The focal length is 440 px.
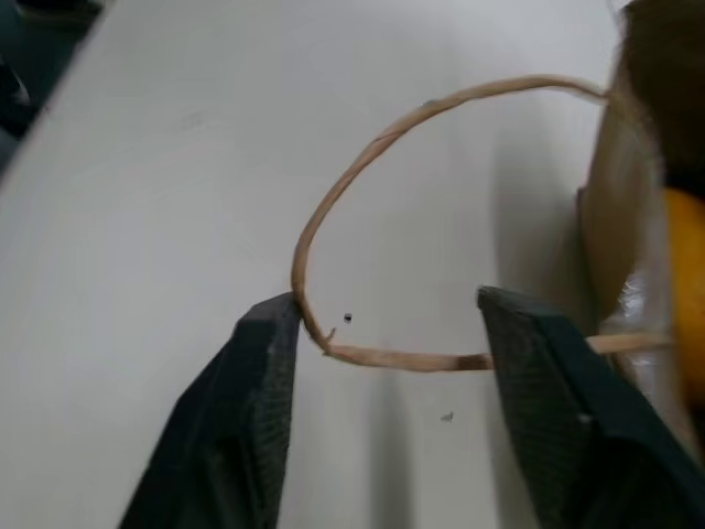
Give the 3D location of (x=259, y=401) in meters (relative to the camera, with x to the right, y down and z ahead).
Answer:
(-0.013, 0.021, 0.065)

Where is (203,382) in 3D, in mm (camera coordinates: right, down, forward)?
(-22, 19, 68)

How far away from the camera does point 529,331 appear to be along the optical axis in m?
0.075

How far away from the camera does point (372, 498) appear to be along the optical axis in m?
0.138

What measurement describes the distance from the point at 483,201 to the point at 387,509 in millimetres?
144

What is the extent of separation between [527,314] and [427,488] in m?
0.095

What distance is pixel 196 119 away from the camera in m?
0.197

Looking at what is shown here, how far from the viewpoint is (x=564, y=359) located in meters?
0.066

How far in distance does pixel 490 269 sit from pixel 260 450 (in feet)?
0.508

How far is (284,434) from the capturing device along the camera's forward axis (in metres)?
0.077

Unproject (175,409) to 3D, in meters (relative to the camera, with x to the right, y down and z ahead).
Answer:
(-0.026, 0.022, 0.066)

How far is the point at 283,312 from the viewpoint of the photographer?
0.083 meters

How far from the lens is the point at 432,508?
0.472 feet

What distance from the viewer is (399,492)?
143 mm

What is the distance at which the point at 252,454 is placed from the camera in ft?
0.205
